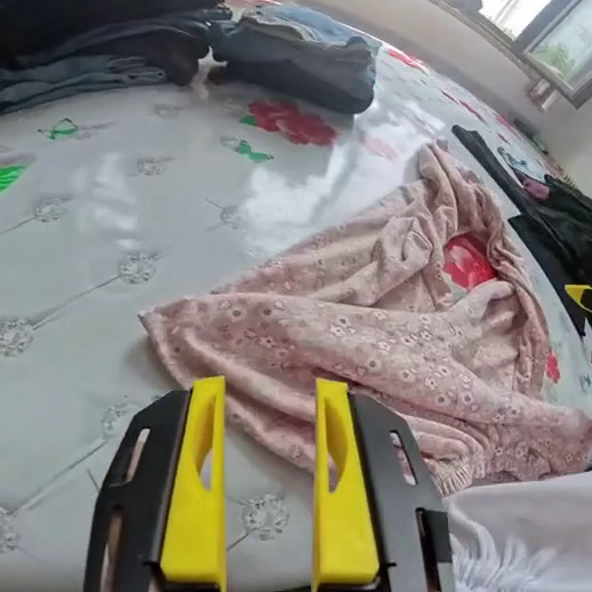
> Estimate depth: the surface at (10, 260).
Roughly 269 mm from the viewpoint.
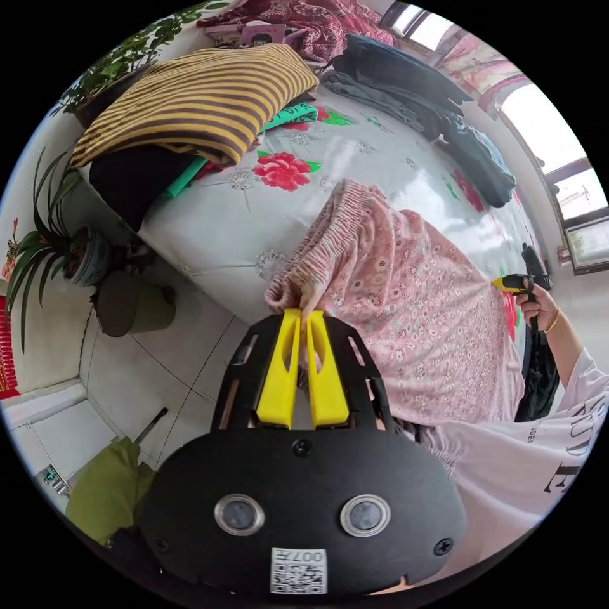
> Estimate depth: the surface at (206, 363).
Roughly 1113 mm from the viewpoint.
